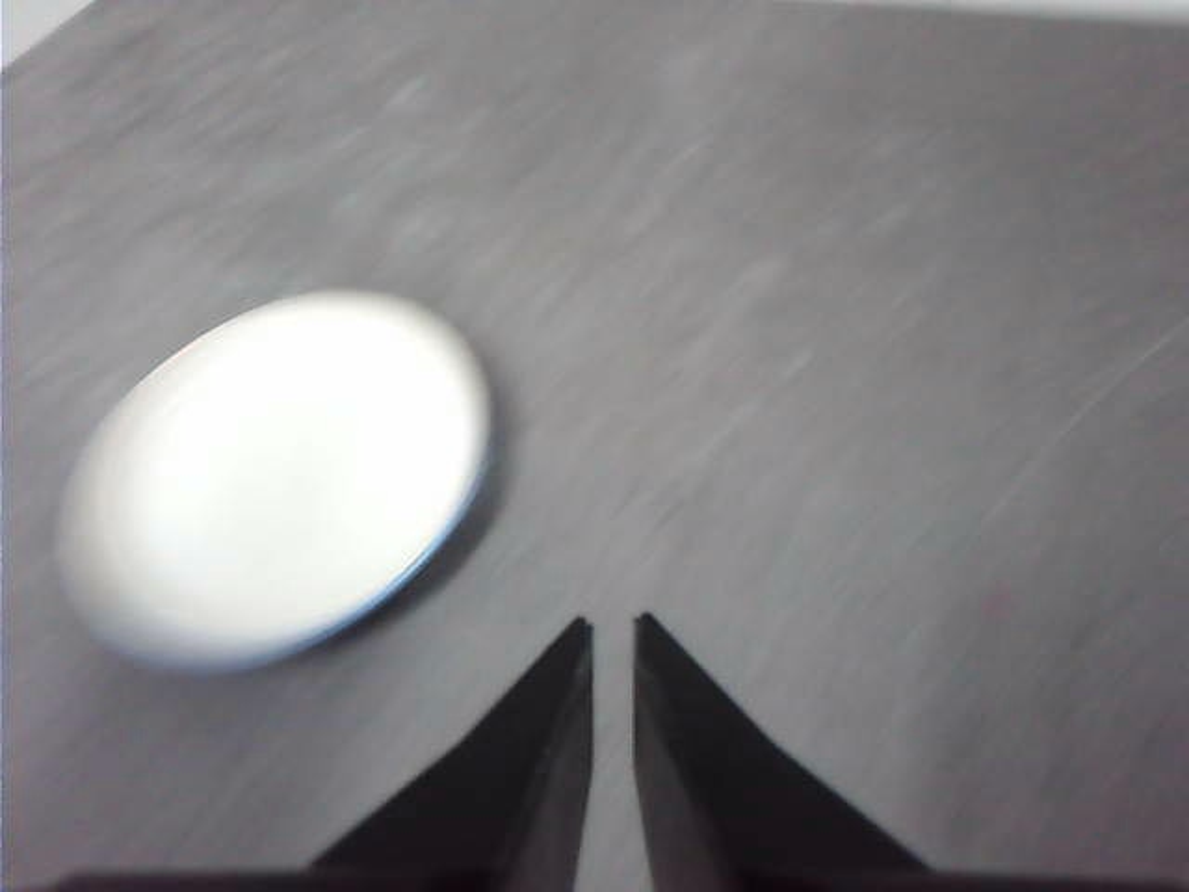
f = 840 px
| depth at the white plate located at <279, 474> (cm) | 45 |
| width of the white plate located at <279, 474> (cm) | 25 |
